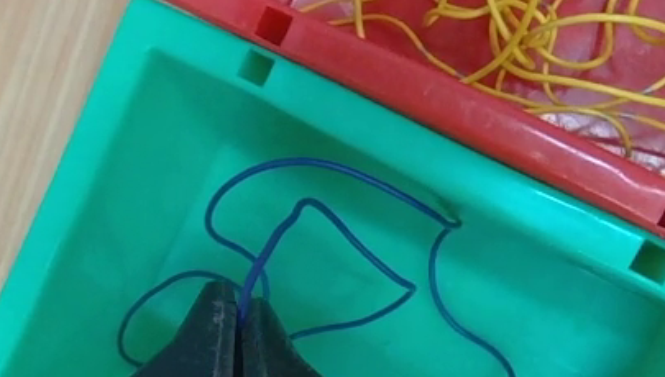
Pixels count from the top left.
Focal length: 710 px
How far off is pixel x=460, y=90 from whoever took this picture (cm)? 15 cm
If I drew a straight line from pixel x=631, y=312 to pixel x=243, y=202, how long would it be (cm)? 12 cm
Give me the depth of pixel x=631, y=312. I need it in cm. 21 cm
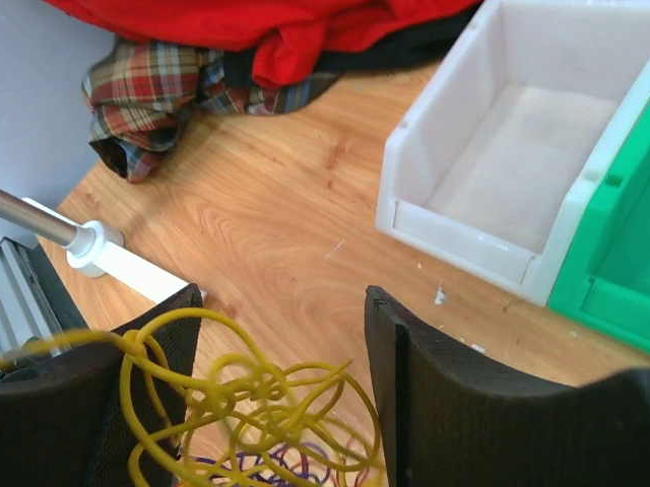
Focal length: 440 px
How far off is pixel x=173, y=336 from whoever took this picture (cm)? 11 cm
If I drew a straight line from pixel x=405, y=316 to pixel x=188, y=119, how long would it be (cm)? 48 cm
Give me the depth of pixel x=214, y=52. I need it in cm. 45 cm
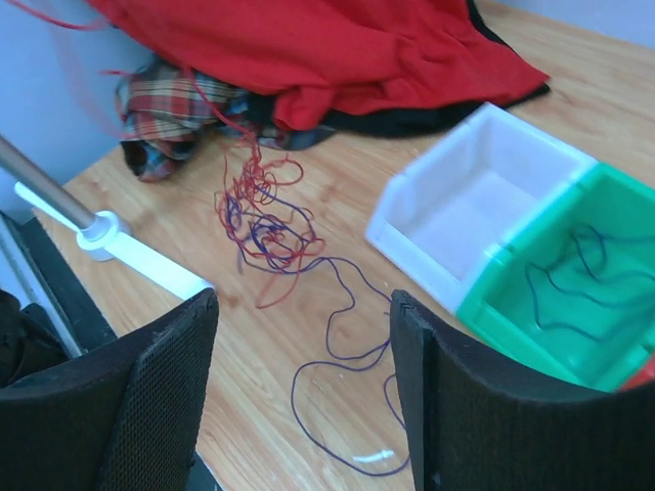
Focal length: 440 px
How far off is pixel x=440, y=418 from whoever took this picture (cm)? 9 cm
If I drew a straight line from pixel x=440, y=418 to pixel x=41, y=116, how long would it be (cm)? 69 cm
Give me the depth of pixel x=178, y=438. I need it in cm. 11 cm
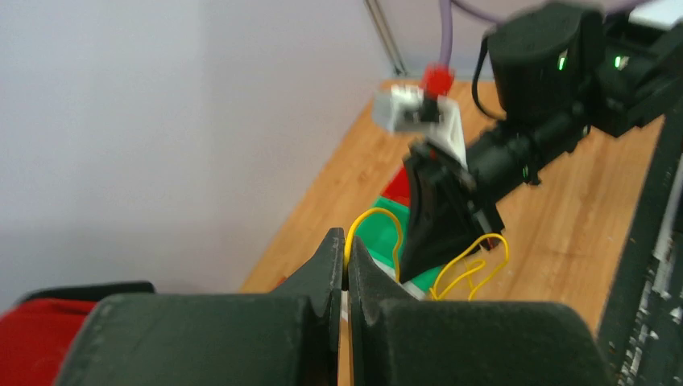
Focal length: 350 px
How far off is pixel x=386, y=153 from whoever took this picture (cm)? 91 cm
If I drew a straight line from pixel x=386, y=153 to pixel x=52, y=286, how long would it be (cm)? 74 cm
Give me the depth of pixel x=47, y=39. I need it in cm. 52 cm
